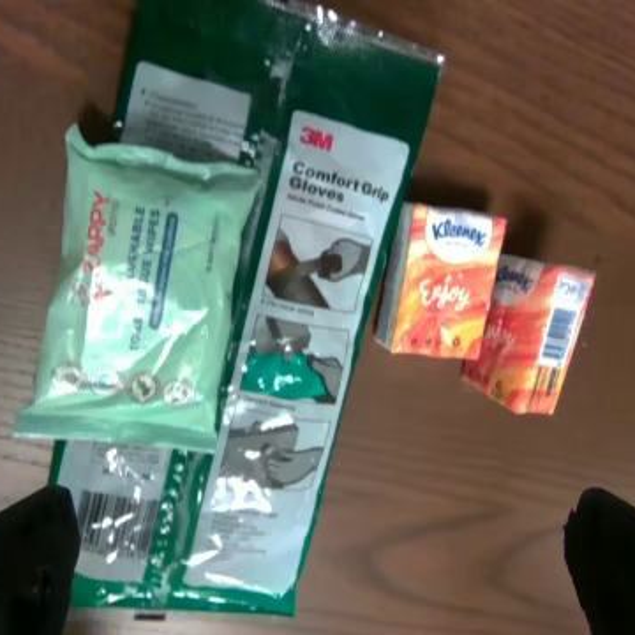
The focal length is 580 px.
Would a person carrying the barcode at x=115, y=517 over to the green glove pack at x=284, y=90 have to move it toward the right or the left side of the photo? right
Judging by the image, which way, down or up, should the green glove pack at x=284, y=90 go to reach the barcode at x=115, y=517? down
